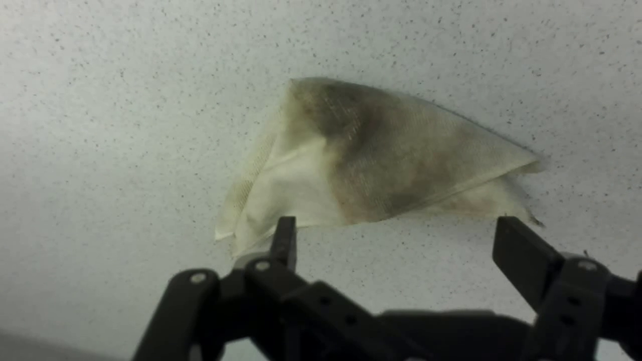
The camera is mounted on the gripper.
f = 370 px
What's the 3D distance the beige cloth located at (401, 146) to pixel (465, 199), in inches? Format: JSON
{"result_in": 2.6}
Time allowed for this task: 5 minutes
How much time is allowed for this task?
5 minutes
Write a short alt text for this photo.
A black robot gripper is near a stained, folded beige cloth on a speckled white surface.
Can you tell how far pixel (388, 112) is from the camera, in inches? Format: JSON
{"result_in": 9.5}
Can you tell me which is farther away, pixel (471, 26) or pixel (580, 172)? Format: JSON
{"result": "pixel (580, 172)"}
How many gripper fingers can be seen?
Two
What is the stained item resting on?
It is resting on a pale, speckled surface.
